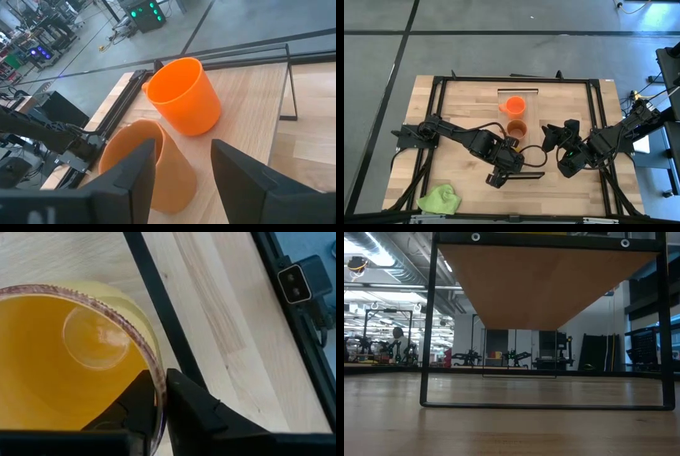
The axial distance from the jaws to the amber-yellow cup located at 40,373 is 3.2 centimeters.
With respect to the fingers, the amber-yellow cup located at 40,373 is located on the left.
